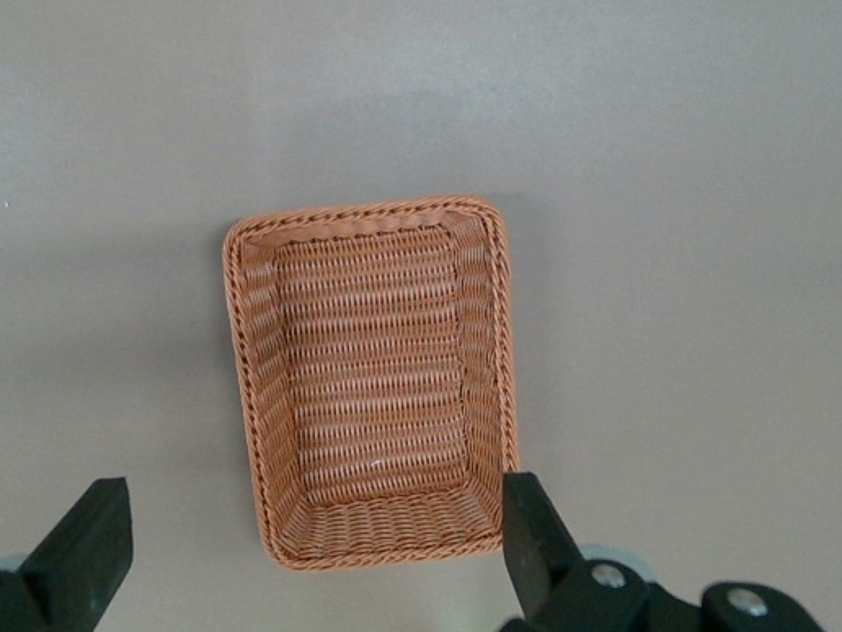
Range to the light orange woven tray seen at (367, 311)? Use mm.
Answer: I'd say 605 mm.
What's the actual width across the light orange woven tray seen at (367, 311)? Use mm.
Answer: Looks like 241 mm.
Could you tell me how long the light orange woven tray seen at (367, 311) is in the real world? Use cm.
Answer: 33.9 cm.
